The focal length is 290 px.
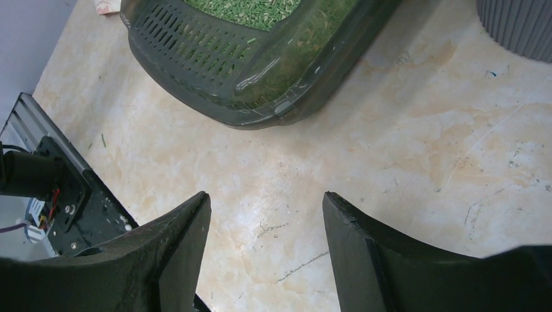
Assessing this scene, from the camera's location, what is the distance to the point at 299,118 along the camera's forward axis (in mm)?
215

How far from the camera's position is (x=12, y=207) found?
1.618ft

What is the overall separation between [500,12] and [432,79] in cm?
5.1

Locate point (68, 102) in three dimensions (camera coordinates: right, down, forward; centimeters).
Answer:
(-36.0, -9.3, 48.6)

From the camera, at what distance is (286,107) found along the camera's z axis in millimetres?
186

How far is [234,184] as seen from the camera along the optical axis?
0.271 meters

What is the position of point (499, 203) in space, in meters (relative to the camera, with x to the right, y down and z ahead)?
(0.135, 0.029, 0.170)

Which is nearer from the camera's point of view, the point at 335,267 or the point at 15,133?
the point at 335,267

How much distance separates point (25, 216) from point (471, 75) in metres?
0.622

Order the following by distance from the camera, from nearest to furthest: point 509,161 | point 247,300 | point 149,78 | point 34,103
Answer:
point 509,161 < point 247,300 < point 149,78 < point 34,103

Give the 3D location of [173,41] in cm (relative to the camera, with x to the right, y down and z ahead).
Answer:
(-8.9, -9.9, 24.5)

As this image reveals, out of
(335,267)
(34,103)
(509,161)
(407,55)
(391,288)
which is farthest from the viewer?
(34,103)

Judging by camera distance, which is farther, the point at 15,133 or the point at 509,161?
the point at 15,133

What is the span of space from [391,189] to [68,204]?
42.1cm

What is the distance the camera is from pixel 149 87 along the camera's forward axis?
1.233ft

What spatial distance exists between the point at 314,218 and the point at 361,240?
0.140m

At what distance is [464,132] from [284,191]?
0.139 m

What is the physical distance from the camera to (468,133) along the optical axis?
18.6 centimetres

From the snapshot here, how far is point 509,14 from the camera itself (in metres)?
0.166

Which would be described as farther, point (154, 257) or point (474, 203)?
point (474, 203)

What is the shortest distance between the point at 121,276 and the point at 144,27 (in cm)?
27.4

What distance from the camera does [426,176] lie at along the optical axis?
7.57 inches

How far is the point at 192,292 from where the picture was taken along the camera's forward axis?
0.380 feet
